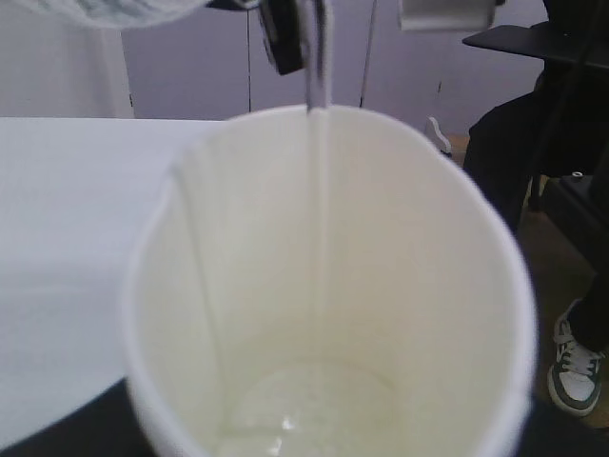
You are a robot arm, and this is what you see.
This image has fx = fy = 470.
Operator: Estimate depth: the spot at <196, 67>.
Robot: 1.43m
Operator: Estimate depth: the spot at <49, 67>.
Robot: 0.97m
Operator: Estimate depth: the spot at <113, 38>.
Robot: 1.29m
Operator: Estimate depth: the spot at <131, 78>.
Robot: 1.41m
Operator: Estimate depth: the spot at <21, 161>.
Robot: 0.38m
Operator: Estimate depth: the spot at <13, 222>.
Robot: 0.31m
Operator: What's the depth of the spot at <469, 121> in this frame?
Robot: 1.99m
